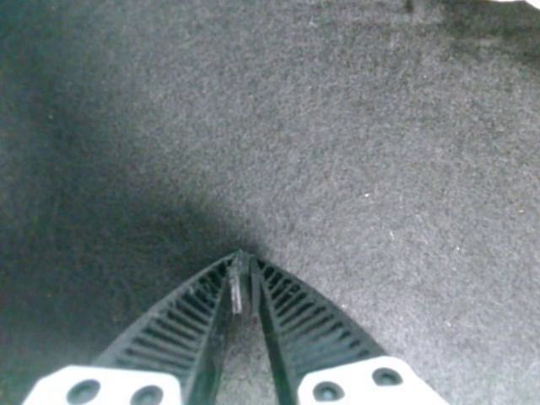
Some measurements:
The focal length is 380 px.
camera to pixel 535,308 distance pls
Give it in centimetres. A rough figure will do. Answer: 14 centimetres, roughly.
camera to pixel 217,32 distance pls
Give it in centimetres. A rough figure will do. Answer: Pixel 217,32 sits about 13 centimetres away.
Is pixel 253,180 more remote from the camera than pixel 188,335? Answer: yes
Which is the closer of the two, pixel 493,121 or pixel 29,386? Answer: Pixel 29,386 is nearer the lens.
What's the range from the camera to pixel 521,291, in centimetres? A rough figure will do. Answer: It's 14 centimetres away.
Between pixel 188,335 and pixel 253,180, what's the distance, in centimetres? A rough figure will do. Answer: Approximately 5 centimetres.
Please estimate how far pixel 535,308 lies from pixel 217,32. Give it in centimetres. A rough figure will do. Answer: Close to 15 centimetres.
